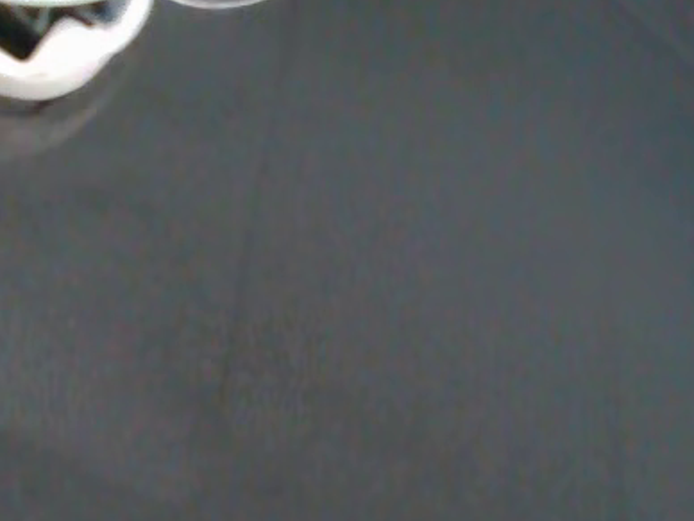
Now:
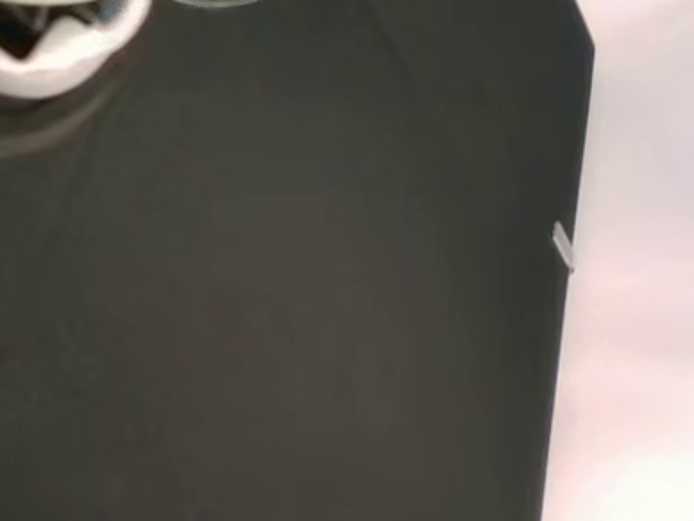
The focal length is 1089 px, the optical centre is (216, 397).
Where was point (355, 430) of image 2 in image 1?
[640, 368]
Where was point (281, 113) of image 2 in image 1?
[465, 61]
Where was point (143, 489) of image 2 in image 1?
[410, 473]
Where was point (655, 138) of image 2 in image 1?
out of view
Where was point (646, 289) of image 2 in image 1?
out of view
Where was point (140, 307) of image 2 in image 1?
[358, 290]
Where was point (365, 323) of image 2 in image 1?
[621, 251]
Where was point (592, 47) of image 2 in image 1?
out of view
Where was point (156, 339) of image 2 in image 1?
[384, 318]
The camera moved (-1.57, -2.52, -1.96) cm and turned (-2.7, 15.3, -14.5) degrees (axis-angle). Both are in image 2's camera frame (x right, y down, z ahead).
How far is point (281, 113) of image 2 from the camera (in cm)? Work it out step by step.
Match in image 1: (465, 61)
Lens distortion: small
Corrected for the turn = (465, 61) rotated by (2.7, -15.3, 14.5) degrees = (255, 53)
Parallax in y = 53 - 113 = -60 px
Pixels from centre = 53 - 397 = -344 px
Depth = (focal length * move down - pixels from centre * move ahead) / parallax = (1089 * (-2.52) - (-344) * (-1.96)) / (-60) = (-2744.28 - 674.24) / (-60) = -3418.52 / (-60) = 57.0 cm
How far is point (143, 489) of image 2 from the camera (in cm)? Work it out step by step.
Match in image 1: (410, 473)
Lens distortion: small
Corrected for the turn = (410, 473) rotated by (2.7, -15.3, 14.5) degrees = (101, 430)
Parallax in y = 430 - 489 = -59 px
Pixels from centre = 430 - 397 = 33 px
Depth = (focal length * move down - pixels from centre * move ahead) / parallax = (1089 * (-2.52) - 33 * (-1.96)) / (-59) = (-2744.28 - (-64.68)) / (-59) = -2679.6 / (-59) = 45.4 cm
